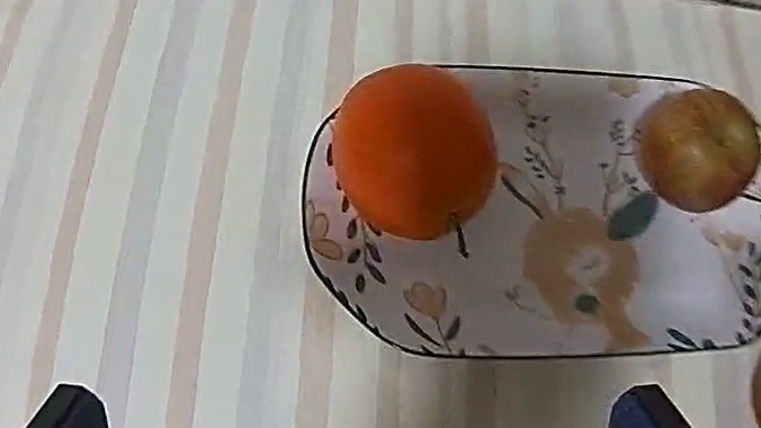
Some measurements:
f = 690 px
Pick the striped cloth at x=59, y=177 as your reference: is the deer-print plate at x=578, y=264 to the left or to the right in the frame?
right
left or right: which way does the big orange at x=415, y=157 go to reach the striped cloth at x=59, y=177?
left
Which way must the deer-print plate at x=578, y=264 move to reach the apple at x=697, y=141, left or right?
right
